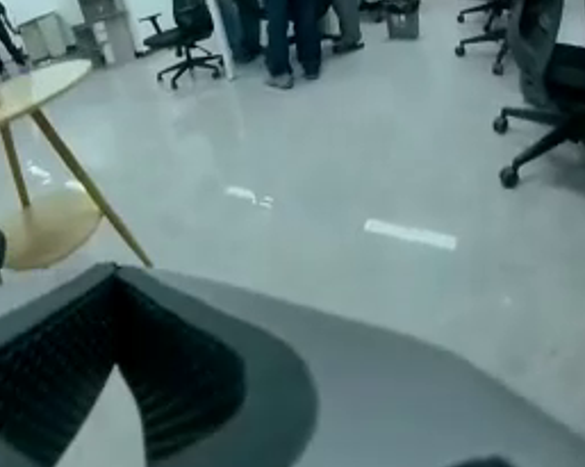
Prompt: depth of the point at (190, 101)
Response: Around 223.2 cm.

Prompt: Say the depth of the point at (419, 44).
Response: Around 244.6 cm.

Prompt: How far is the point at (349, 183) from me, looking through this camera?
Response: Around 138.1 cm.

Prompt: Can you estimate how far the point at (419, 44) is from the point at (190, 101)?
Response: Around 174.1 cm.

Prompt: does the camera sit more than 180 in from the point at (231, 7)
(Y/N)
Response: N.

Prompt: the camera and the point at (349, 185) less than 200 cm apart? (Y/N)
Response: Y.

